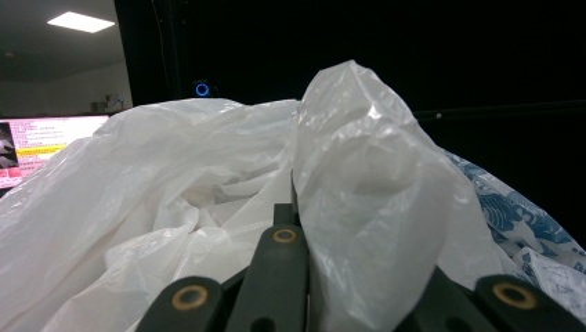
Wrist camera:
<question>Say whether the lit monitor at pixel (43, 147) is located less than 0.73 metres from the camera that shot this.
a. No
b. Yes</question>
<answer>a</answer>
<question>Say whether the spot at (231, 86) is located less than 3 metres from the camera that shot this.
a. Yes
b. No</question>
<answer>a</answer>
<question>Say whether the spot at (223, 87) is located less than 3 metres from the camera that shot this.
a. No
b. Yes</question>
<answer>b</answer>
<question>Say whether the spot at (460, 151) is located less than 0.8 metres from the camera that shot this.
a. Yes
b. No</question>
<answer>b</answer>
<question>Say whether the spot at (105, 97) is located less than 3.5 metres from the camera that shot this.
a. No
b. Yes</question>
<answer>a</answer>
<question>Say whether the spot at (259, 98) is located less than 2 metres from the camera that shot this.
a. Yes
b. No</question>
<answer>a</answer>
